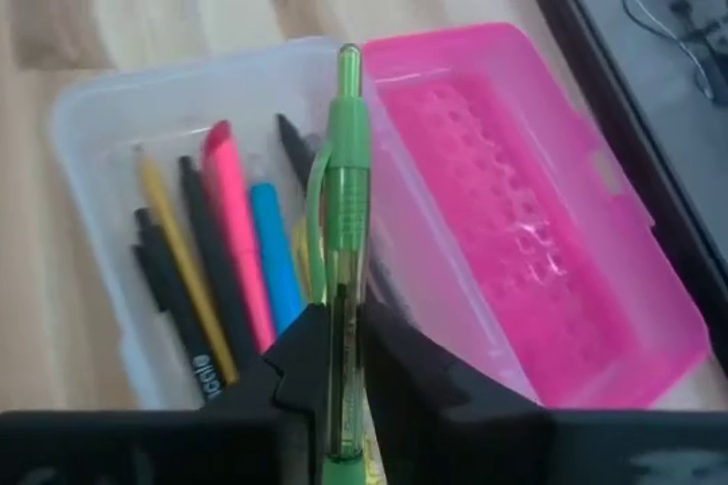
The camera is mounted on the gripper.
How far do I shift left or right to line up with the green pen at (343, 190)? Answer in cm. The TCP must translate sideways to align with the green pen at (343, 190), by 0.1 centimetres to the left.
